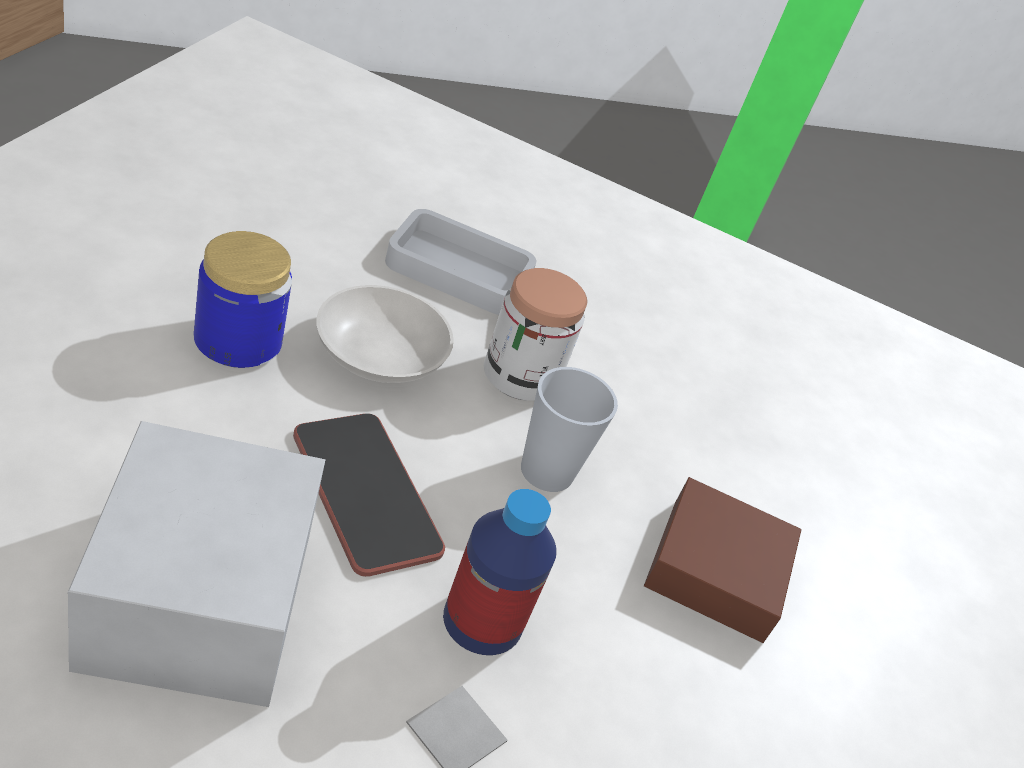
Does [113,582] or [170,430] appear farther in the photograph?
[170,430]

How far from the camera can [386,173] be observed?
1228mm

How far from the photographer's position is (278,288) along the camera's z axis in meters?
0.91

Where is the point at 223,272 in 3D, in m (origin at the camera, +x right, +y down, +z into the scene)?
(-0.230, -0.089, 0.885)

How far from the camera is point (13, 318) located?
924 millimetres

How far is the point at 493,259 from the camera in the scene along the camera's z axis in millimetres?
1154

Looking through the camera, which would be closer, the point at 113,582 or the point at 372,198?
the point at 113,582

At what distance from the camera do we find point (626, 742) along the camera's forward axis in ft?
2.55

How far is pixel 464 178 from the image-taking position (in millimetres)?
1262

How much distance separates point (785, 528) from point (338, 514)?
36.9cm

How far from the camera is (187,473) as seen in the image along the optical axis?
0.74 meters

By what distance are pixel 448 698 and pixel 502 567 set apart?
0.342 ft

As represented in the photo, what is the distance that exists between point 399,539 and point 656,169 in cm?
269.7

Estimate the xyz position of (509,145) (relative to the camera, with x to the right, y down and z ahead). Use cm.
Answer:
(-0.3, -28.8, 134.2)

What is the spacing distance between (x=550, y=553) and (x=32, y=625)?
0.34 metres

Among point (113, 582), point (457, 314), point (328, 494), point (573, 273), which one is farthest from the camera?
point (573, 273)

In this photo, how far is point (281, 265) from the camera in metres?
0.91
